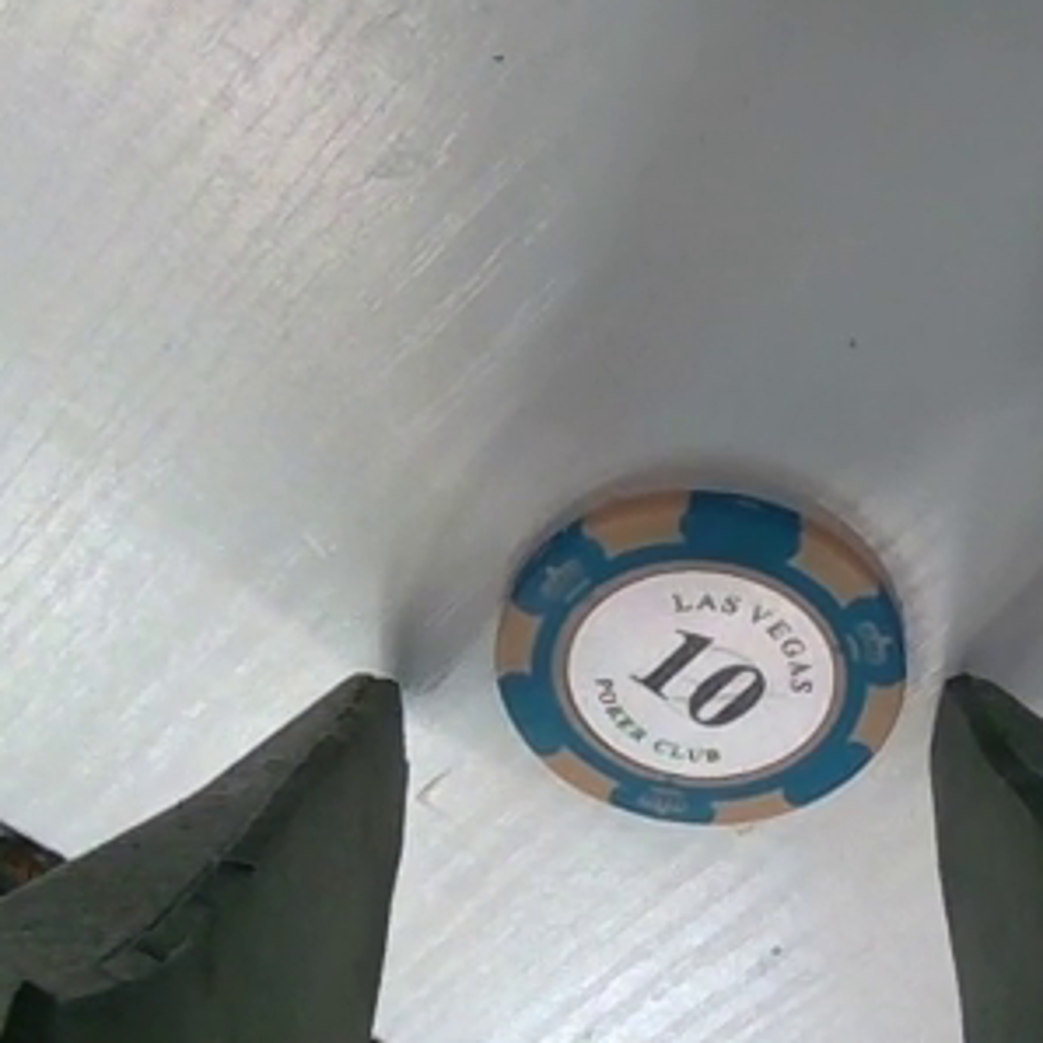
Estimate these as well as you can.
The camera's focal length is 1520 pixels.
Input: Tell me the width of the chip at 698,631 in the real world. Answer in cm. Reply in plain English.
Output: Edge to edge, the chip at 698,631 spans 4.0 centimetres.
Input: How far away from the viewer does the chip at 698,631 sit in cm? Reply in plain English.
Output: Looking through the camera, the chip at 698,631 is about 14.5 centimetres away.
